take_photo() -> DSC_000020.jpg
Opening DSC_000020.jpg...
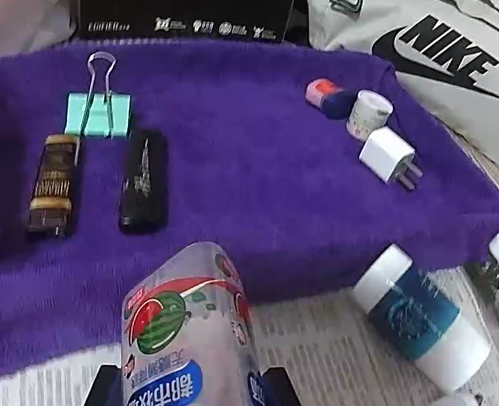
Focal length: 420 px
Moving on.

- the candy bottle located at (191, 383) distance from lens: 0.089 m
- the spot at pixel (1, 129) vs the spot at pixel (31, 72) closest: the spot at pixel (1, 129)
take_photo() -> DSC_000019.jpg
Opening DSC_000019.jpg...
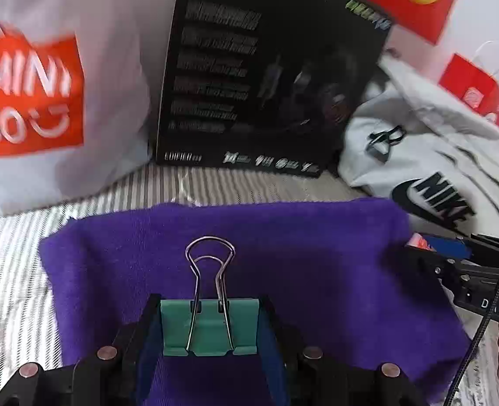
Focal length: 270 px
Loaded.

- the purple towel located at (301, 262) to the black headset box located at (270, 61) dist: 0.185 m
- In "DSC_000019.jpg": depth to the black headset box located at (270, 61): 0.223 m
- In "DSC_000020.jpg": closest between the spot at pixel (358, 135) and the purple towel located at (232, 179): the purple towel located at (232, 179)
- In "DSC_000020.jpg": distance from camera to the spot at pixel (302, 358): 0.184 m
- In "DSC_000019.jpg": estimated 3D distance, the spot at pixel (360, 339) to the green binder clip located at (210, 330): 0.162 m
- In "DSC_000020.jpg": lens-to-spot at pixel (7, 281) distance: 0.137 m
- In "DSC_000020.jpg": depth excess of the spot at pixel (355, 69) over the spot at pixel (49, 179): 0.157 m
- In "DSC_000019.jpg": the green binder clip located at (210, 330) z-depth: 0.101 m
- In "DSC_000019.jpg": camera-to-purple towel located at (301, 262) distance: 0.235 m
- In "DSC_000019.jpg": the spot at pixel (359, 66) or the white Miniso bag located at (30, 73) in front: the white Miniso bag located at (30, 73)
